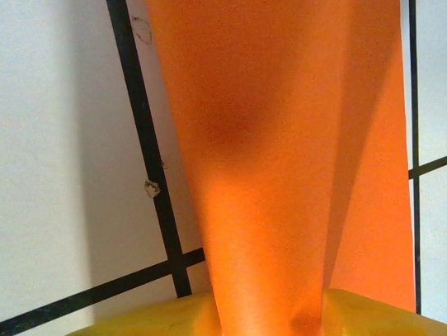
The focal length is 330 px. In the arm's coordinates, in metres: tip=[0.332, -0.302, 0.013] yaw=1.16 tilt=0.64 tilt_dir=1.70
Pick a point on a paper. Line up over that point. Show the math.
Paper: pixel (280, 150)
Spot straight below the gripper: (266, 304)
Error right in the picture ≈ 0.001 m
Error up in the picture ≈ 0.044 m
Picture right, in the arm's axes = (cos(yaw), sin(yaw)) = (cos(1.16), sin(1.16)) = (0.399, 0.917)
Picture up, in the arm's axes = (-sin(yaw), cos(yaw)) = (-0.917, 0.399)
Move = error right × picture right + error up × picture up = 0.001 × (0.399, 0.917) + 0.044 × (-0.917, 0.399) = (-0.040, 0.018) m
New position = tip + move = (0.332, -0.302) + (-0.040, 0.018) = (0.292, -0.284) m
Distance to move = √((-0.040)² + 0.018²) = 0.044 m
Already lined up (within 0.02 m)? 0.044 ≥ 0.02, so no
